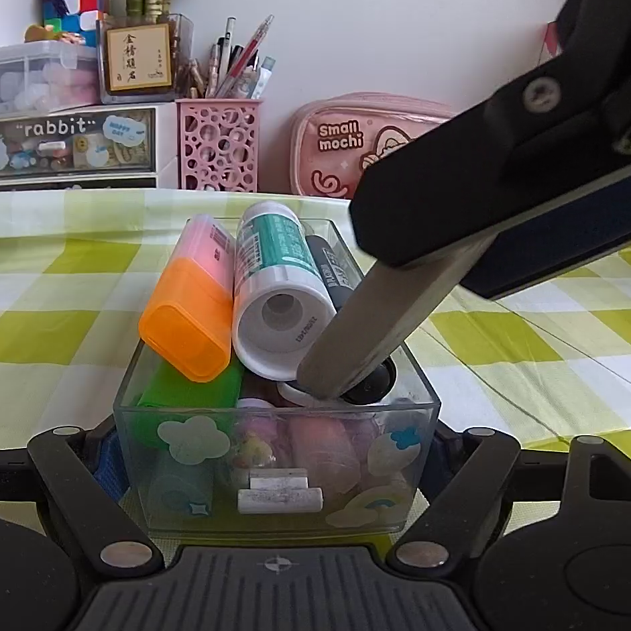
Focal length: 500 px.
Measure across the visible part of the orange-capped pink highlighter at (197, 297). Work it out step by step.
True size ≈ 2.1 cm
Opposite edges: (160, 279), (232, 314)
Size in pixels = √((232 - 160)² + (314 - 279)²) = 80 px
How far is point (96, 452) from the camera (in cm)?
9.8
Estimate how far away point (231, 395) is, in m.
0.113
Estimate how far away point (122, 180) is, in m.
0.330
